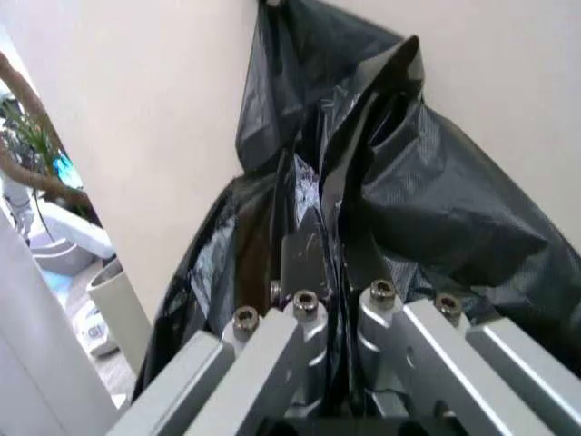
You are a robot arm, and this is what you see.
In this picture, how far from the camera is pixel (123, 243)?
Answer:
approximately 667mm
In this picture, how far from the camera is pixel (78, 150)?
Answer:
approximately 620mm
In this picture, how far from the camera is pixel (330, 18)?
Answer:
approximately 372mm
